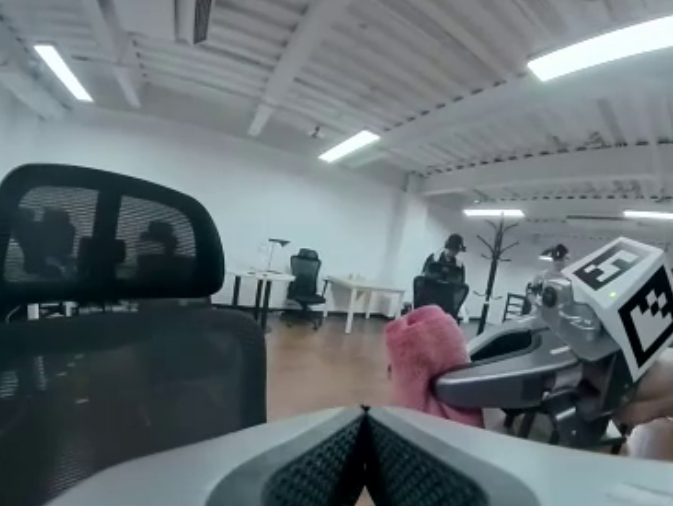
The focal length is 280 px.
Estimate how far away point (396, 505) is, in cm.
8.4
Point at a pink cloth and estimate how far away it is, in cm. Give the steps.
Pixel: (423, 343)
Edges: (393, 380), (466, 363)
Apparent span = sqrt((466 - 393)^2 + (380 - 363)^2) = 75 px
Real span: about 5.8 cm
Depth = focal length * real span / apparent span = 280 * 5.8 / 75 = 21.7 cm
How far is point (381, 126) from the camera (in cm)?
326.9
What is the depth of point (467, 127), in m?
2.483
